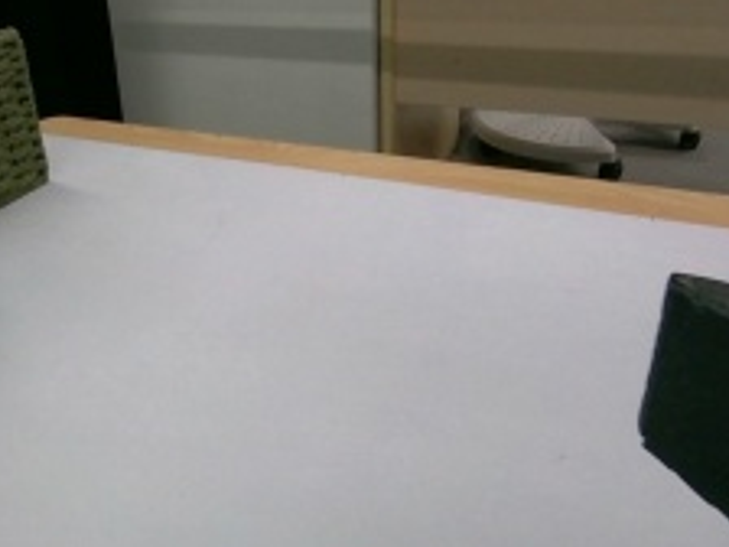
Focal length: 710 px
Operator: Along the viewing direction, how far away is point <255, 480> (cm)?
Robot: 26.7
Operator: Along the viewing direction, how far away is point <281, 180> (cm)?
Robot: 51.1
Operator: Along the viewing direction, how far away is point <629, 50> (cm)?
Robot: 139.3
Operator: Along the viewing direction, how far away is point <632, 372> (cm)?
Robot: 32.8
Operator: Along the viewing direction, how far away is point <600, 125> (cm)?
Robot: 211.1
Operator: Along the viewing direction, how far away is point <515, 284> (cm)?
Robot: 38.8
